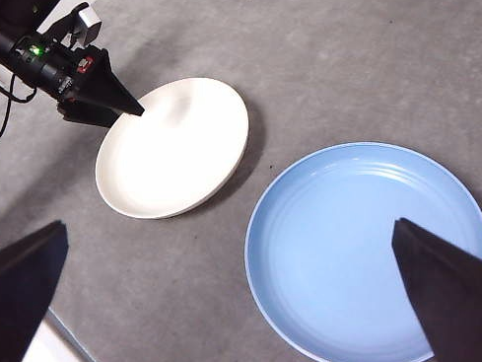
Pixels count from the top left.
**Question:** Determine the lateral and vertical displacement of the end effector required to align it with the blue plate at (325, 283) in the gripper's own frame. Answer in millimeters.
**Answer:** Aligning the claw with the blue plate at (325, 283) in the gripper's frame takes 82 millimeters to the right and 191 millimeters down.

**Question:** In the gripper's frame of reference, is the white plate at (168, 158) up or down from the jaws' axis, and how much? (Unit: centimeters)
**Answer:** For the arm to point straight at the white plate at (168, 158), its up/down shift in gripper coordinates is 15.7 centimeters down.

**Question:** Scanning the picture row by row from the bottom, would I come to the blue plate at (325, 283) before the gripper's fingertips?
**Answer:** Yes.

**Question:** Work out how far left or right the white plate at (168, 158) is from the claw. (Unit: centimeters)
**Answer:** The off-center distance of the white plate at (168, 158) from the gripper centerline is 7.5 centimeters to the left.

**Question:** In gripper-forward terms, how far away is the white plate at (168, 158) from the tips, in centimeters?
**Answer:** Ignoring sideways offset, the white plate at (168, 158) is ahead of the fingertips along the gripper's pointing direction by 38.2 centimeters.

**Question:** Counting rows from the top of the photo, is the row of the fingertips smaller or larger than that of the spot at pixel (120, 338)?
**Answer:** The row number is smaller for the fingertips.

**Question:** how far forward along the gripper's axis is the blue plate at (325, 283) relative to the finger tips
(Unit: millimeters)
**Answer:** The approach depth from the fingertips to the blue plate at (325, 283) is about 202 millimeters.

